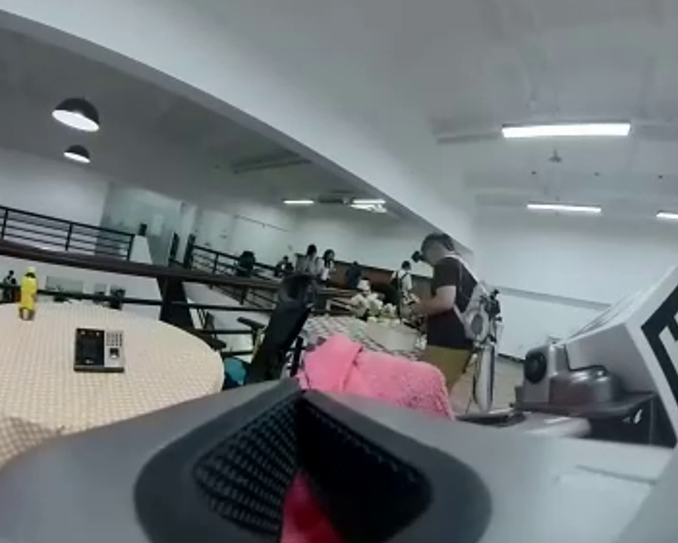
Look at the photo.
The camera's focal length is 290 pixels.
> Point to the keypad. Answer in JSON.
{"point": [101, 348]}
> Which is at less depth: the spot at (439, 126) or the spot at (197, 227)? Answer in JSON.
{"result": "spot at (439, 126)"}
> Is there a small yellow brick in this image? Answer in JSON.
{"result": false}
